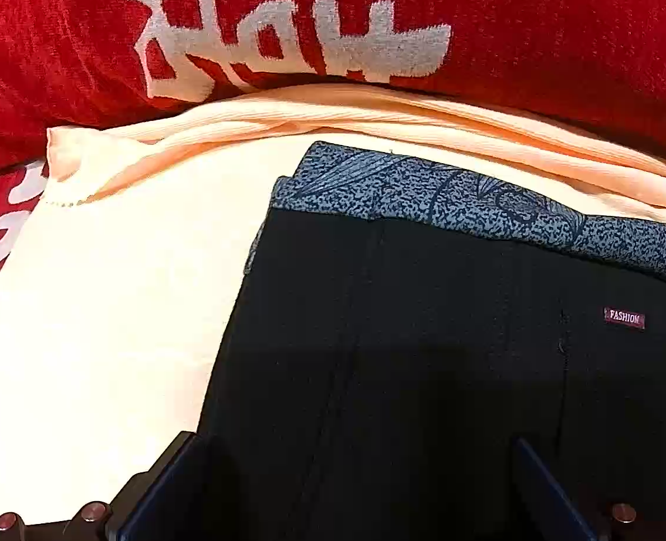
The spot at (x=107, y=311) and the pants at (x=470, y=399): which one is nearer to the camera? the pants
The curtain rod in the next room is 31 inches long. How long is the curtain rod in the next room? 31 inches
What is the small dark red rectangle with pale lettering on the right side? A fabric label
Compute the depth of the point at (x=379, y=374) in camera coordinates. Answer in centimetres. 12.0 centimeters
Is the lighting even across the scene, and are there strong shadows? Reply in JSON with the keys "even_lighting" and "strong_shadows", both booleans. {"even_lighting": false, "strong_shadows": true}
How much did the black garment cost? Can't tell from the photo
